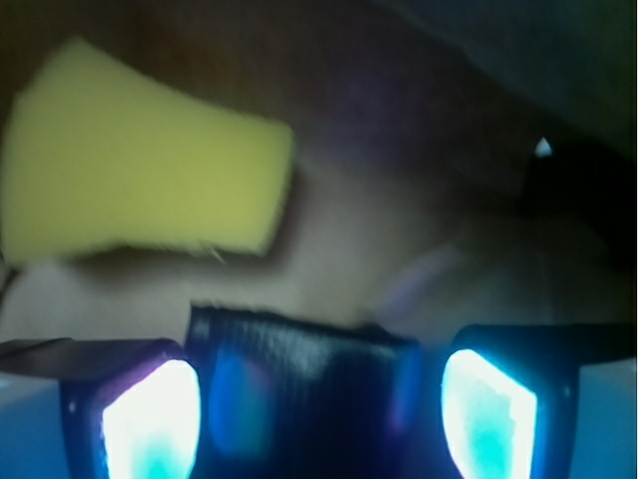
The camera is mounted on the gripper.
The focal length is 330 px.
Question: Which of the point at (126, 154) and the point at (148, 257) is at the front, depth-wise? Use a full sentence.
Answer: Of the point at (126, 154) and the point at (148, 257), the one in front from the camera's view is the point at (126, 154).

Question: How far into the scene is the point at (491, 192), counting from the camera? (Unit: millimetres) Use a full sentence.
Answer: In camera coordinates, the point at (491, 192) has a depth of 94 mm.

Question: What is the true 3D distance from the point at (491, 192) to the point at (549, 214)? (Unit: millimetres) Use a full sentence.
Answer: Between the point at (491, 192) and the point at (549, 214), the distance is 17 mm.

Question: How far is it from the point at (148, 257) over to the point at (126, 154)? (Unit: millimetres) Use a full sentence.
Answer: Going straight from the point at (148, 257) to the point at (126, 154) covers 36 mm.

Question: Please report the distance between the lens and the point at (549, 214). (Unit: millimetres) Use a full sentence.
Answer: From the viewpoint of this photo, the point at (549, 214) is 90 mm away.

